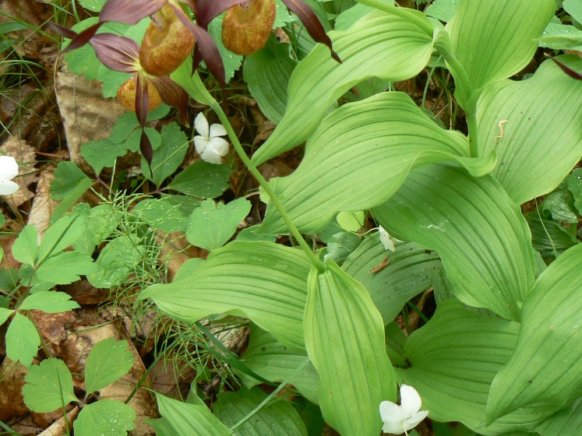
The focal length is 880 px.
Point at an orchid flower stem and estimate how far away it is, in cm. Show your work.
Location: (264, 184)
Endpoints: (197, 79), (322, 270)
Size in the image = sqrt((322 - 197)**2 + (270 - 79)**2) = 228 px
Physical size ~ 9.9 cm
Depth = focal length * physical size / size in the image = 880 * 9.9 / 228 = 38.2 cm
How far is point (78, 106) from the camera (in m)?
0.57
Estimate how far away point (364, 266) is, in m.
0.46
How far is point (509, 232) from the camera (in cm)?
41.3
